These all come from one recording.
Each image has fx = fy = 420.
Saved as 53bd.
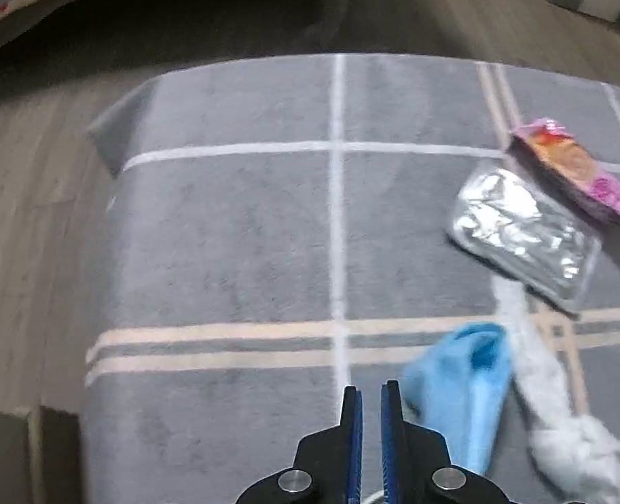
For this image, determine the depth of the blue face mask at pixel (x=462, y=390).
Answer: The blue face mask at pixel (x=462, y=390) lies at roughly 15cm from the camera.
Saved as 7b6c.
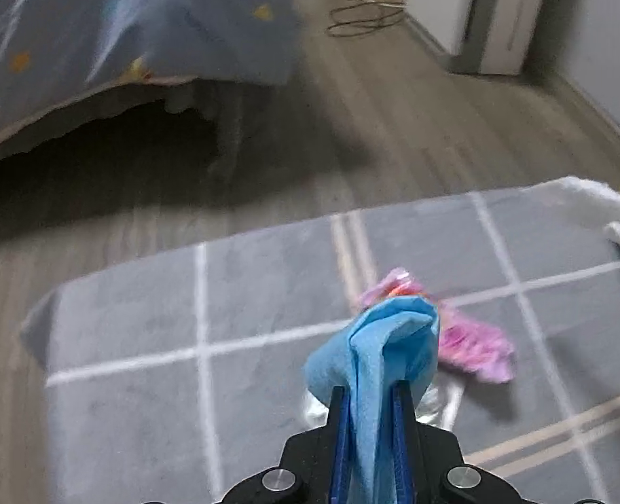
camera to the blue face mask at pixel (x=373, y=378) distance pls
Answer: The blue face mask at pixel (x=373, y=378) has a depth from the camera of 10cm.
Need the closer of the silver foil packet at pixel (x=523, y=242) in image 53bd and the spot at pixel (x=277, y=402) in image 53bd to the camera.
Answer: When the silver foil packet at pixel (x=523, y=242) in image 53bd and the spot at pixel (x=277, y=402) in image 53bd are compared by distance to the camera, the closer is the spot at pixel (x=277, y=402) in image 53bd.
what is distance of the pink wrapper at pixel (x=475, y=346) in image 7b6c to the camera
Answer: Seen from the camera, the pink wrapper at pixel (x=475, y=346) in image 7b6c lies at a depth of 26cm.
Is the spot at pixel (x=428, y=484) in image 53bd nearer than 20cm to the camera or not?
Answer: Yes.
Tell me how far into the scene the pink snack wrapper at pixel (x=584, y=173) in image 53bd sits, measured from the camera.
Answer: The z-distance from the camera to the pink snack wrapper at pixel (x=584, y=173) in image 53bd is 23cm.
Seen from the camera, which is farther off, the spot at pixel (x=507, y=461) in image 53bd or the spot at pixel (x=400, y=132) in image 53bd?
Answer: As for the spot at pixel (x=507, y=461) in image 53bd and the spot at pixel (x=400, y=132) in image 53bd, the farther away is the spot at pixel (x=400, y=132) in image 53bd.
